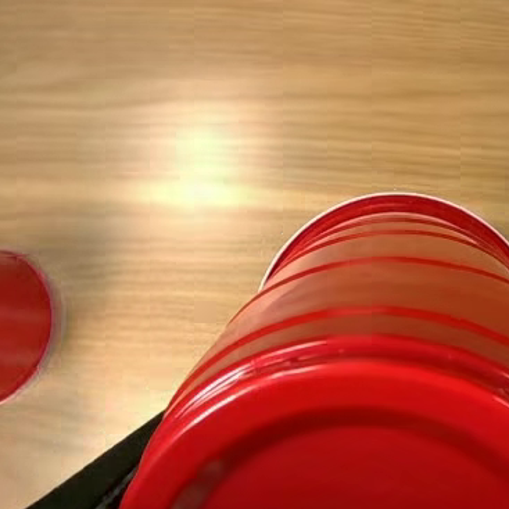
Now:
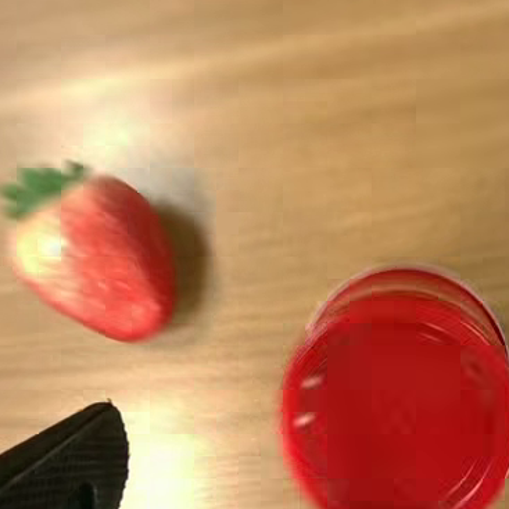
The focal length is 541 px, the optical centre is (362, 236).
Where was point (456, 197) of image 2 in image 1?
out of view
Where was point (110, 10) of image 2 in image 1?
[407, 142]
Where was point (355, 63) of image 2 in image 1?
out of view
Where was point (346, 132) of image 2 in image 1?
out of view
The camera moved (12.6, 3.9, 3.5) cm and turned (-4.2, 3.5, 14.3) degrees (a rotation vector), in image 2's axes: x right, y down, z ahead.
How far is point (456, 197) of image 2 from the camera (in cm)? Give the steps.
In image 1: out of view, so can't triangulate
Depth by eye ≈ 25.7 cm
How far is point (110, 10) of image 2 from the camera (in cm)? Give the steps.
In image 1: (407, 142)
Lens distortion: small
Without the rotation = (407, 142) rotated by (4.2, -3.5, -14.3) degrees = (345, 97)
Parallax in x = 345 - 110 = 235 px
Pixels from centre = 345 - 362 = -17 px
Depth = (focal length × move right - pixels from centre × move ahead) / parallax = (541 × 12.6 - (-17) × 3.5) / 235 = (6816.6 - (-59.5)) / 235 = 6876.1 / 235 = 29.3 cm
